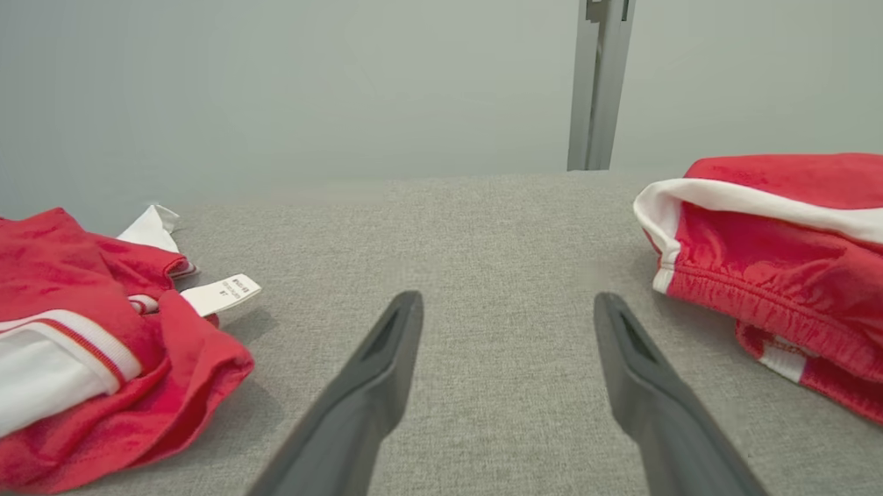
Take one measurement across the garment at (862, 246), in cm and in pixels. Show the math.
Real span: about 12.1 cm
Edges: (830, 398), (882, 155)
Span in the image = sqrt((882 - 830)^2 + (398 - 155)^2) = 249 px
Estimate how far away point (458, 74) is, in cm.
62.4
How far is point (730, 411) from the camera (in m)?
0.193
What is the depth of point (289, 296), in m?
0.262
